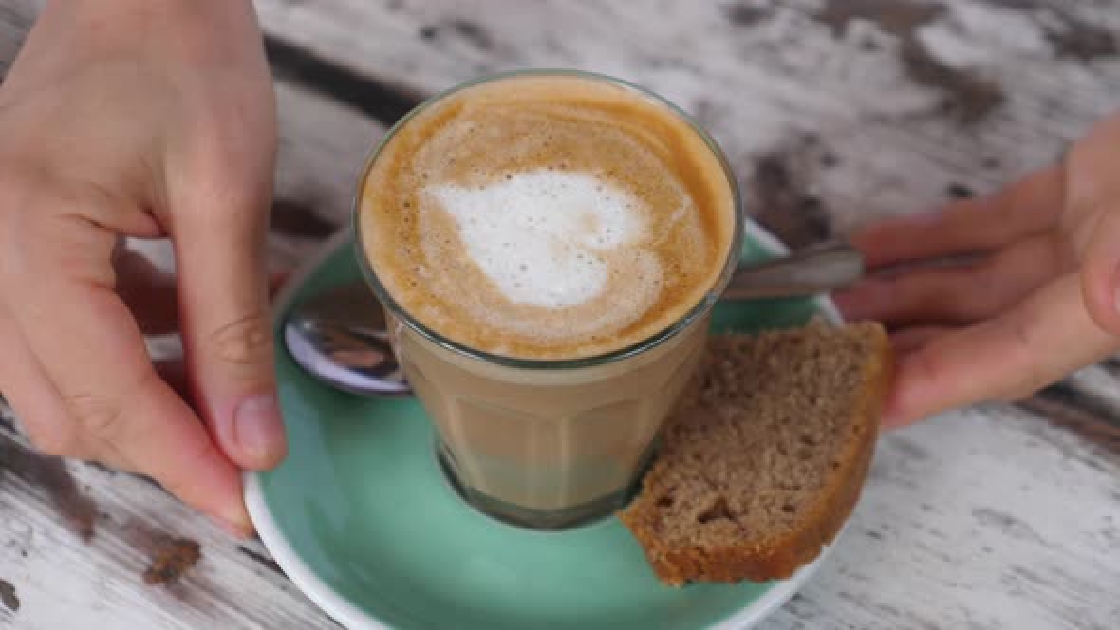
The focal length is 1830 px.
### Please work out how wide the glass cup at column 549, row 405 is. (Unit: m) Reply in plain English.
For the glass cup at column 549, row 405, the width is 0.074 m.

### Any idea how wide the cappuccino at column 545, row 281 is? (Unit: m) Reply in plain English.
For the cappuccino at column 545, row 281, the width is 0.077 m.

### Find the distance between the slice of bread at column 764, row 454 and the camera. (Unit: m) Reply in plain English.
The slice of bread at column 764, row 454 appears at a camera distance of 0.428 m.

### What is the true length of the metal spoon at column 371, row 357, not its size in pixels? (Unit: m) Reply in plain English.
Measured along its longest side, the metal spoon at column 371, row 357 is about 0.141 m.

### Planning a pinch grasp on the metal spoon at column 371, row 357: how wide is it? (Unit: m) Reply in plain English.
Edge to edge, the metal spoon at column 371, row 357 spans 0.029 m.

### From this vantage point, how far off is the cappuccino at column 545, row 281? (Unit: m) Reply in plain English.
The estimated depth of the cappuccino at column 545, row 281 from the camera is 0.386 m.

